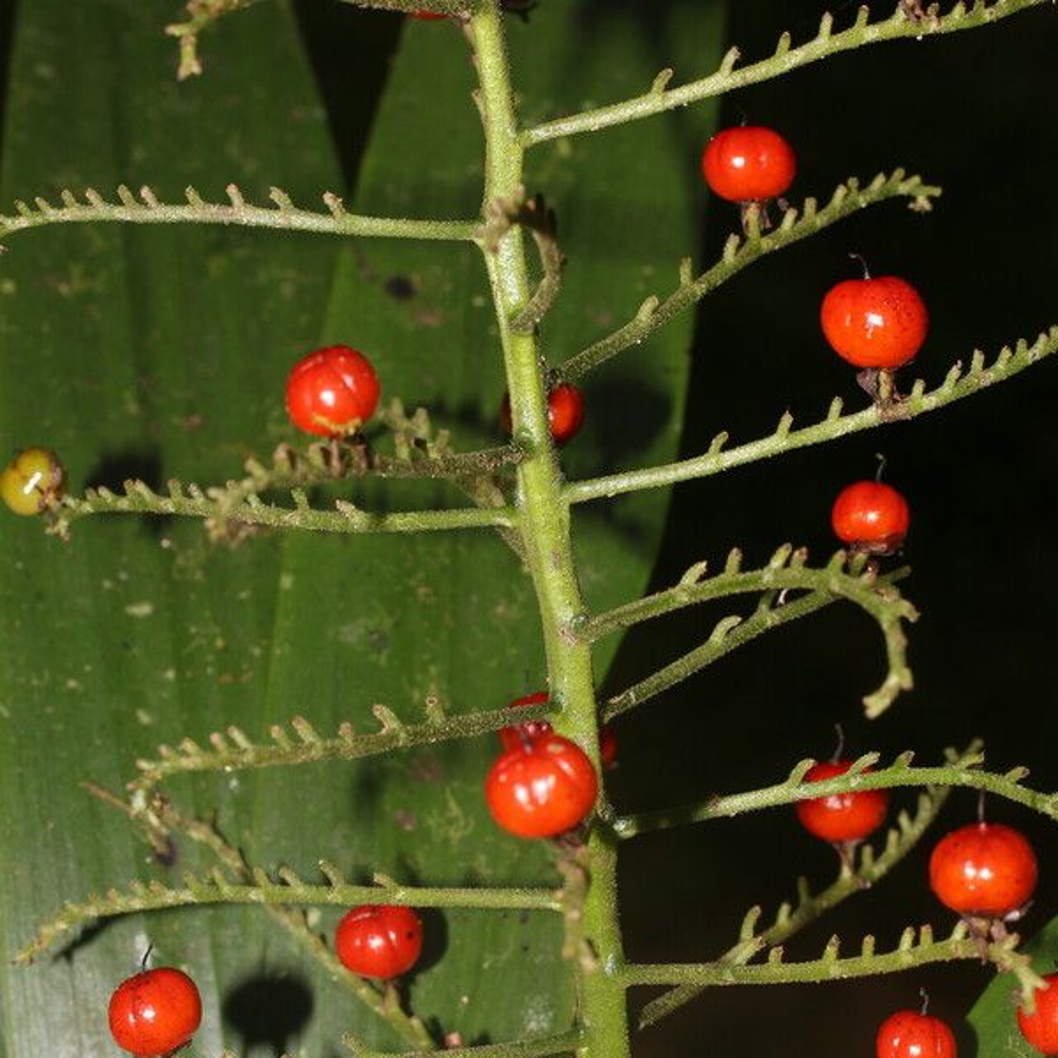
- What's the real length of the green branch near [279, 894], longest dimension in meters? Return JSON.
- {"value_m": 0.037}
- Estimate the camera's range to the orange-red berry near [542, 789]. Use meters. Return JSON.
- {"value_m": 0.170}
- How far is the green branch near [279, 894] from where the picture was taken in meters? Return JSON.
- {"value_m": 0.189}
